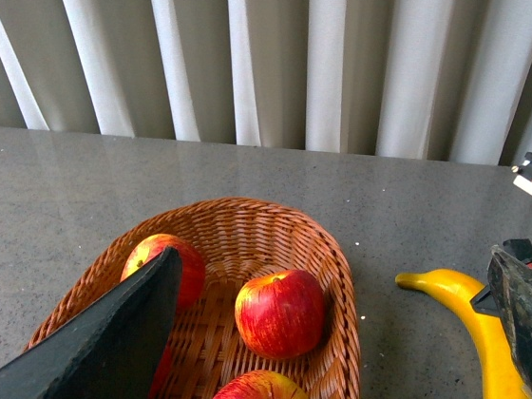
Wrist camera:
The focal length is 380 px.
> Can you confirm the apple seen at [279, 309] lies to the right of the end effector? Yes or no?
No
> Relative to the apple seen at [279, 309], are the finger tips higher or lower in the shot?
Higher
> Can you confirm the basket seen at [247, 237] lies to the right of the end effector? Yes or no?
No
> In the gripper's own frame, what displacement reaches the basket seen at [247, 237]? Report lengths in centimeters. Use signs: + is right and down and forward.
-6, 20, 27
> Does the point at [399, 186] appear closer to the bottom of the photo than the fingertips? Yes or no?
No
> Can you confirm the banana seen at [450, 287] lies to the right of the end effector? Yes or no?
Yes
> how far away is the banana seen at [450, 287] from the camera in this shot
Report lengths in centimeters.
38
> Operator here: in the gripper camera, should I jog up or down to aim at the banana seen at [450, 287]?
down
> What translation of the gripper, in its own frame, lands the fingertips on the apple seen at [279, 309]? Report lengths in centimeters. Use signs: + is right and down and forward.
-2, 15, 12
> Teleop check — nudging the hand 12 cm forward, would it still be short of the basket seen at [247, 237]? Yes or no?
Yes
